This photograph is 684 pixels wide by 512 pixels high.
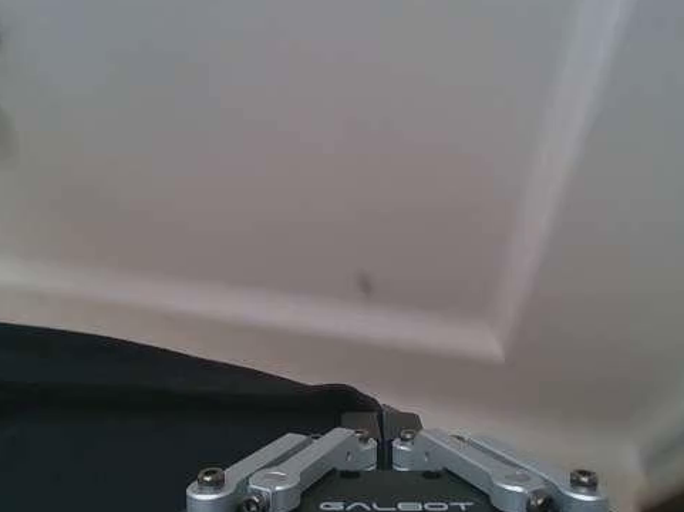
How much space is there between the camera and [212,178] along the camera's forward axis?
7.191 feet

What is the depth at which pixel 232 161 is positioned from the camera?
82.28 inches

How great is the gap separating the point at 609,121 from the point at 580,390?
184.2cm

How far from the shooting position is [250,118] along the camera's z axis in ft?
6.213

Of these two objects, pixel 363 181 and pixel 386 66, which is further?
pixel 363 181

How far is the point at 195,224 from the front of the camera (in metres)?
2.474

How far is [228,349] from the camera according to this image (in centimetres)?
336.2

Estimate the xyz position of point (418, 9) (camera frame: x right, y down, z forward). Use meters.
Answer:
(0.197, -0.630, 1.464)

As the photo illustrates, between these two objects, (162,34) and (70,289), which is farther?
(70,289)

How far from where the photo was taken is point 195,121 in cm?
194.6

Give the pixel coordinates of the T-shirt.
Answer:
(46, 477)

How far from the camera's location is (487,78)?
62.89 inches

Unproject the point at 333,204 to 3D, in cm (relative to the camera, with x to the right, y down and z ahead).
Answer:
(-3.2, -19.8, 218.0)

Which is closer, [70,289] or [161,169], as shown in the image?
[161,169]

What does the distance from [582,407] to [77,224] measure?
2.843 metres

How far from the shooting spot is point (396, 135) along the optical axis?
183.3 centimetres

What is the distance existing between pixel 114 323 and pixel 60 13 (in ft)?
6.762

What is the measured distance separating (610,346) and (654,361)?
9.64 inches
